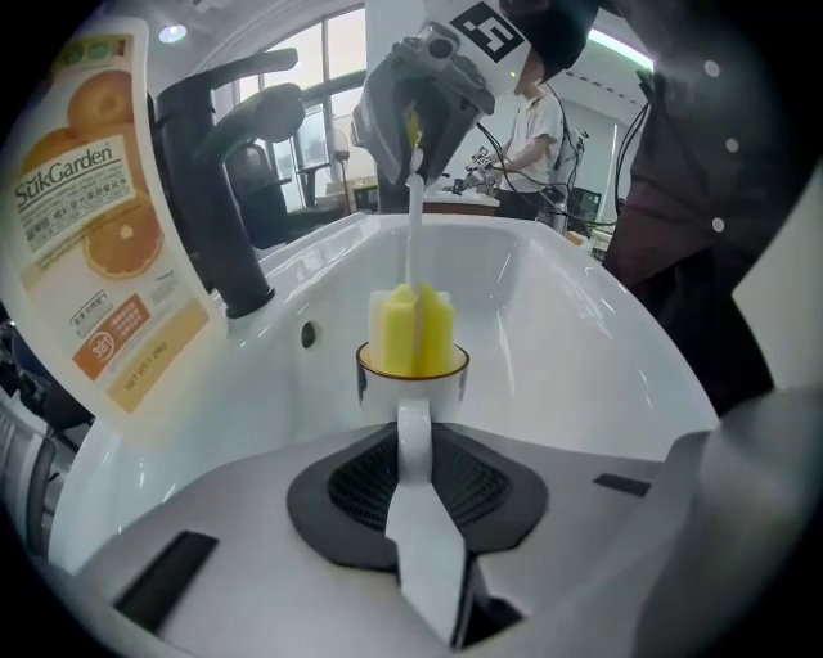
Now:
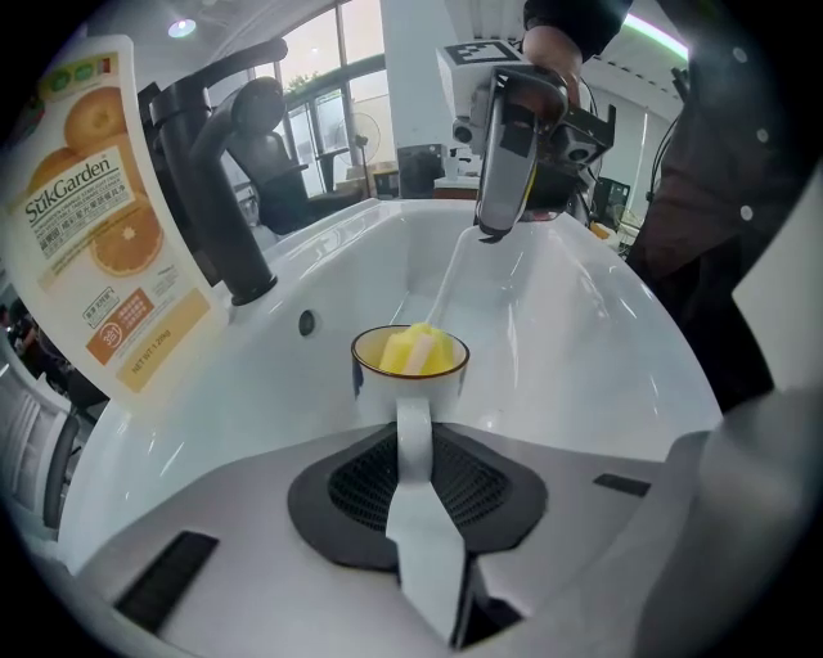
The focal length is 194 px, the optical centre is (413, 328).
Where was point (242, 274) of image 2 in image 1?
[240, 284]
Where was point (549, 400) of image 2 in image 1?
[547, 396]
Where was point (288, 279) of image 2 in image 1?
[286, 291]
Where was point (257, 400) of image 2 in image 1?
[261, 417]
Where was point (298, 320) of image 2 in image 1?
[301, 332]
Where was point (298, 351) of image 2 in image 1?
[300, 363]
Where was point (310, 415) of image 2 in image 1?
[314, 431]
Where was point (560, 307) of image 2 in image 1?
[547, 311]
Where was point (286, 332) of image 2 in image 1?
[288, 343]
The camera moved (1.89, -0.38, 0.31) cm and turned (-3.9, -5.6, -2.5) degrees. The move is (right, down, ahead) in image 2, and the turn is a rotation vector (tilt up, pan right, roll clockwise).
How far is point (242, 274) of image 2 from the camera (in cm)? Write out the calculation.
Match in image 1: (240, 284)
Lens distortion: too large to triangulate
Depth by eye ≈ 12.2 cm
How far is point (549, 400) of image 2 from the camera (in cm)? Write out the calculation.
Match in image 1: (547, 396)
Lens distortion: too large to triangulate
Depth by eye ≈ 15.0 cm
